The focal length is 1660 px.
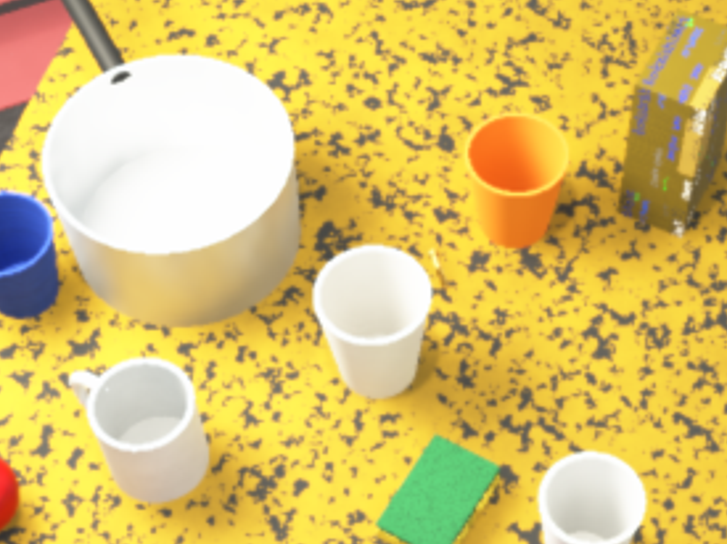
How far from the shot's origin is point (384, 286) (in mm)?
1346

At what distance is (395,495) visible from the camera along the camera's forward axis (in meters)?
1.28

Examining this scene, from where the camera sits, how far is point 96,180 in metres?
1.49

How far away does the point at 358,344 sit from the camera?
1.27 m

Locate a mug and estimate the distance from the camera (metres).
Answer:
(141,418), 1.355 metres

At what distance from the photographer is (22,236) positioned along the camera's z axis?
56.22 inches

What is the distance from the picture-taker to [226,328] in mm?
1409

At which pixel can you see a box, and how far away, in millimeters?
[680, 120], 1318 millimeters

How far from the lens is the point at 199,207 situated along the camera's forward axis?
4.842 feet

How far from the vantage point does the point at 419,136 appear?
4.968 feet
